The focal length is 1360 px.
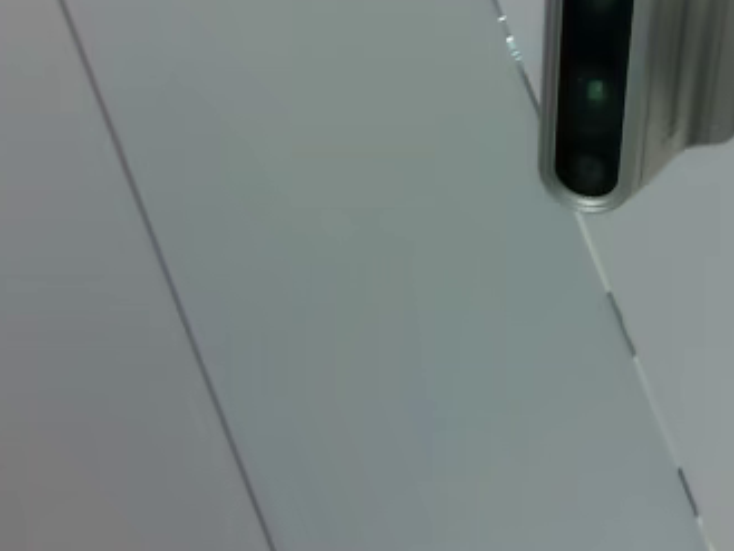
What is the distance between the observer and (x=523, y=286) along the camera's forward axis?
0.833m

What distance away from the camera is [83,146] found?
544mm

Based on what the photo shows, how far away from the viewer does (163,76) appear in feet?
1.965

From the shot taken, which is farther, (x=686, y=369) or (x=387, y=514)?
(x=686, y=369)

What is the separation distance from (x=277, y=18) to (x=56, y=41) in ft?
0.547

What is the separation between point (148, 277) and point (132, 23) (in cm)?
11.7

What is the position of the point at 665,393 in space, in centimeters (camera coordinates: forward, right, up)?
(92.6, 19.8, -7.8)

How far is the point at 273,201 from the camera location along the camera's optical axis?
2.121 ft

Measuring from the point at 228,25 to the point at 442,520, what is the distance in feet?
0.897

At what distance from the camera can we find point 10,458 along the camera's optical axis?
0.479 m

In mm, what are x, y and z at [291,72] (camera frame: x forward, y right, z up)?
(684, -38, 103)

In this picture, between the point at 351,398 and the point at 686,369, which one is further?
the point at 686,369

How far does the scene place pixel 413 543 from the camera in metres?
0.677

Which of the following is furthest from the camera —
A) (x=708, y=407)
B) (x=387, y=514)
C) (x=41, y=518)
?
(x=708, y=407)

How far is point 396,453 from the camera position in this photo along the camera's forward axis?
2.244ft

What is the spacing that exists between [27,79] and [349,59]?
0.797 feet

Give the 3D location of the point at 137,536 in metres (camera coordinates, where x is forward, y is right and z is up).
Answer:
(0.522, -0.088, -0.100)

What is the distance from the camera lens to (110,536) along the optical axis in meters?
0.510

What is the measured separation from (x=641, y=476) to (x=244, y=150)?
40.0 centimetres

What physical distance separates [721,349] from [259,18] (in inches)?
15.81

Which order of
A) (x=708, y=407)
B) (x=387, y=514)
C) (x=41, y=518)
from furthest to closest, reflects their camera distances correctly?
(x=708, y=407)
(x=387, y=514)
(x=41, y=518)

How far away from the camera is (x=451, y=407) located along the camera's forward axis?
0.736 metres
